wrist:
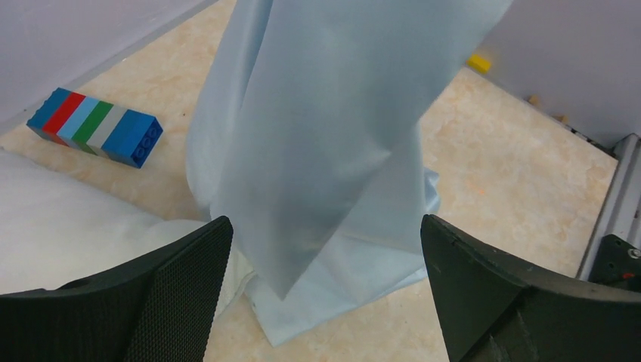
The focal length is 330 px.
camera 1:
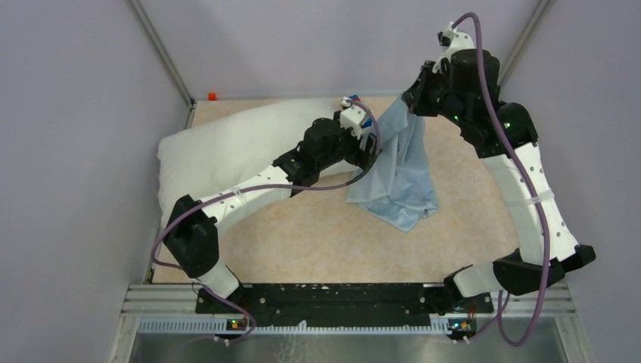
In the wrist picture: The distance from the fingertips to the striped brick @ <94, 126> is 15.6 inches.
